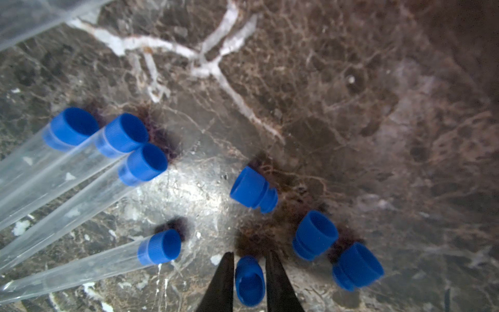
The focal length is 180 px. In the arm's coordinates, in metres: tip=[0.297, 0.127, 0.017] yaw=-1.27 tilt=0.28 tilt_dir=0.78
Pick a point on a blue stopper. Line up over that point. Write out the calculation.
Blue stopper: pixel (73, 125)
Going straight down, the gripper lands at: (248, 260)
Gap right in the picture ≈ -0.082 m
Gap up in the picture ≈ 0.067 m
Picture right, in the arm's axes = (cos(yaw), sin(yaw)) = (cos(-1.27), sin(-1.27)) = (0.296, -0.955)
Picture up, in the arm's axes = (-sin(yaw), cos(yaw)) = (0.955, 0.296)
Move = gap right × picture right + gap up × picture up = -0.082 × (0.296, -0.955) + 0.067 × (0.955, 0.296) = (0.040, 0.098) m
Goal = tip + move = (0.297, 0.127) + (0.040, 0.098) = (0.337, 0.225) m
Length of the move = √(0.040² + 0.098²) = 0.106 m
Already lined up (within 0.02 m)? 0.106 ≥ 0.02, so no
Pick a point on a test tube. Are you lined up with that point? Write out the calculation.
Test tube: pixel (146, 163)
Going straight down, the gripper lands at: (248, 260)
Gap right in the picture ≈ -0.045 m
Gap up in the picture ≈ 0.051 m
Picture right, in the arm's axes = (cos(yaw), sin(yaw)) = (cos(-1.27), sin(-1.27)) = (0.296, -0.955)
Picture up, in the arm's axes = (-sin(yaw), cos(yaw)) = (0.955, 0.296)
Move = gap right × picture right + gap up × picture up = -0.045 × (0.296, -0.955) + 0.051 × (0.955, 0.296) = (0.035, 0.058) m
Goal = tip + move = (0.297, 0.127) + (0.035, 0.058) = (0.332, 0.185) m
Length of the move = √(0.035² + 0.058²) = 0.068 m
Lined up (within 0.02 m)? 0.068 ≥ 0.02, so no
